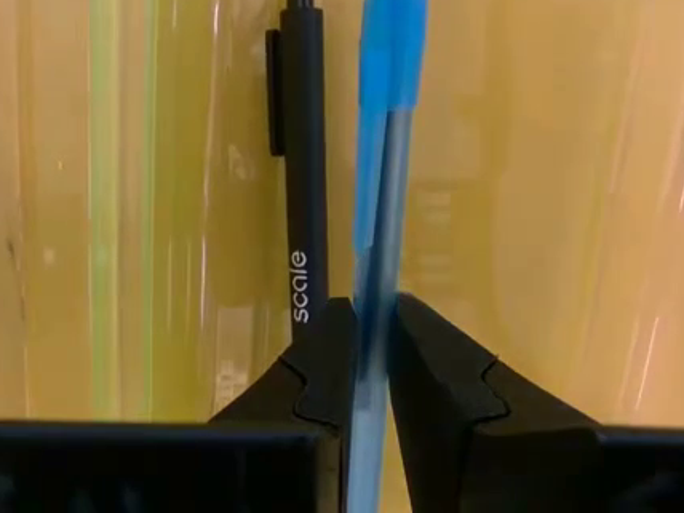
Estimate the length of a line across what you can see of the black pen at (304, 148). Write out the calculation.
Physical span ≈ 1.2 cm
Edge pixels: (271, 149), (325, 148)
Span in the image = sqrt((325 - 271)^2 + (149 - 148)^2) = 54 px
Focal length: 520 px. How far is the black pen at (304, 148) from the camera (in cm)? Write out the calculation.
Distance = focal length * physical span / span in the image = 520 * 1.2 / 54 = 11.6 cm
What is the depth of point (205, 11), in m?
0.110
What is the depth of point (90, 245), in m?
0.120
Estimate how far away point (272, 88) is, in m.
0.107
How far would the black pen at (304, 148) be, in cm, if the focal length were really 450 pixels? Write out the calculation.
Distance = focal length * physical span / span in the image = 450 * 1.2 / 54 = 10.0 cm
